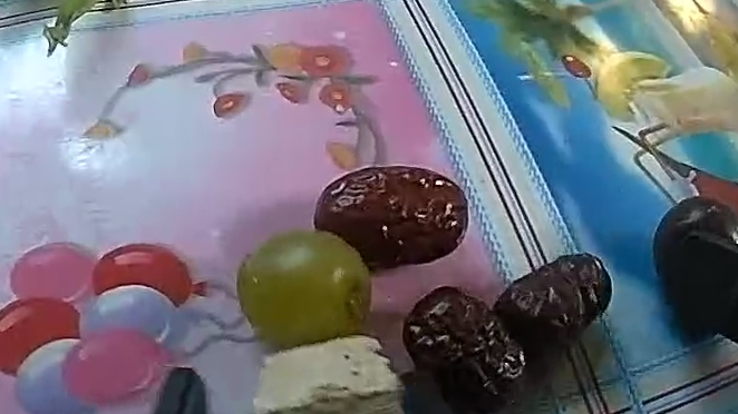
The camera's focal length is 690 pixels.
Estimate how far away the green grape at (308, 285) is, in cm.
12.5
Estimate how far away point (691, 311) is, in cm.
12.9
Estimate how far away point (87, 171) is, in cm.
14.8
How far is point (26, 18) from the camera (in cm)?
17.4
